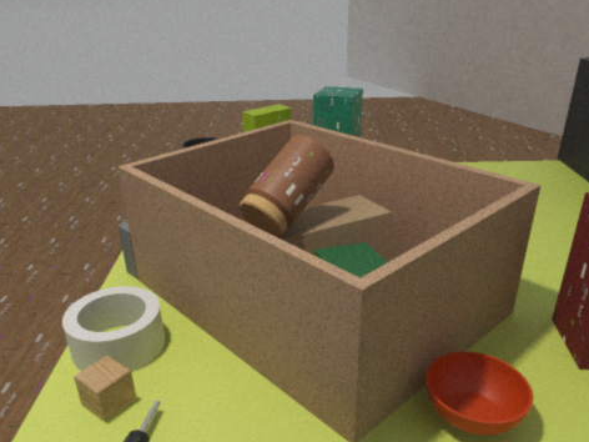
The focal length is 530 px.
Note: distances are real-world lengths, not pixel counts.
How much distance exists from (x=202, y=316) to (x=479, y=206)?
355 millimetres

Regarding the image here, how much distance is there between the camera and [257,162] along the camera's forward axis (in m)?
0.818

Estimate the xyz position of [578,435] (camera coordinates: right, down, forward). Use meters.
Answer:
(0.262, 0.199, 0.491)

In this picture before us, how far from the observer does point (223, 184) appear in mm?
784

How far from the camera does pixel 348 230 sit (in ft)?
2.102

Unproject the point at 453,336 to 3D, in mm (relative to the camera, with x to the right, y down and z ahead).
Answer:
(167, 122, 560)

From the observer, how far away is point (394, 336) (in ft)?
1.539

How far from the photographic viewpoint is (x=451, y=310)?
1.753 ft

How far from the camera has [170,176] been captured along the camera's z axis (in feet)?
2.347

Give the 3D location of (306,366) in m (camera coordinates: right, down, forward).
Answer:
(0.011, 0.138, 0.497)

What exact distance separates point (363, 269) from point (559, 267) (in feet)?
1.171

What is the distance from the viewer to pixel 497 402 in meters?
0.521

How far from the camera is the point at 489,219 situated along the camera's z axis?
528 millimetres

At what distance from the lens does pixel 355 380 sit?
0.449 metres
